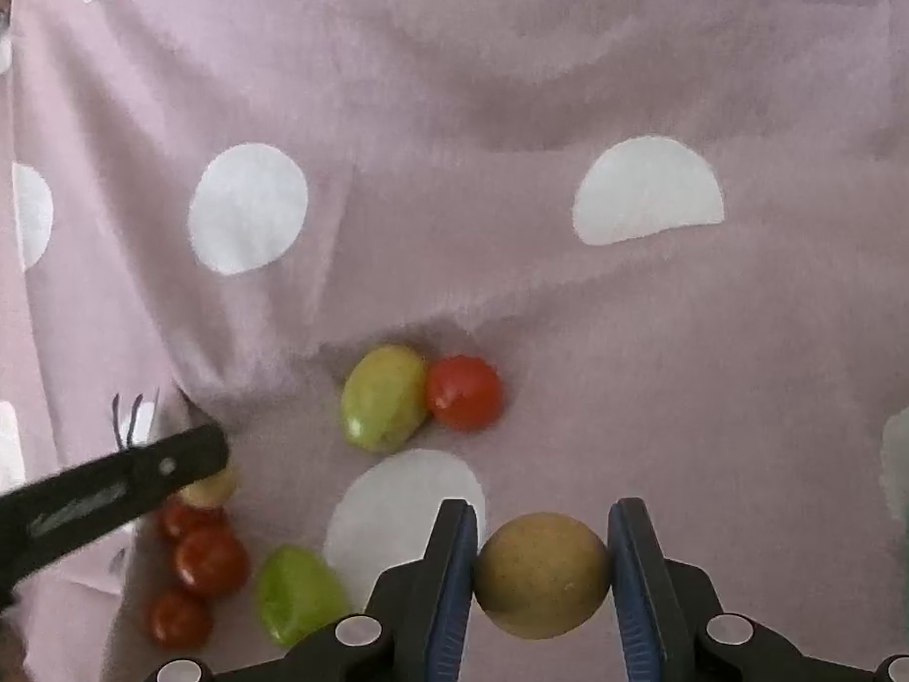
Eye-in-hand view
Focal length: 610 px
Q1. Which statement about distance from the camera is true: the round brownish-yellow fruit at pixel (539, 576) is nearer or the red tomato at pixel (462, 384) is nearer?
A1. the round brownish-yellow fruit is nearer

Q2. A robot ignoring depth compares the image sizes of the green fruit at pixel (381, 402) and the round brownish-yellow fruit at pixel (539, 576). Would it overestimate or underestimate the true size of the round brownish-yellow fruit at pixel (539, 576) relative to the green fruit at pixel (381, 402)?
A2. overestimate

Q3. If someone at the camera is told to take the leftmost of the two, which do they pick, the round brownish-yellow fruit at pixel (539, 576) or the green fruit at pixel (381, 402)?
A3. the green fruit

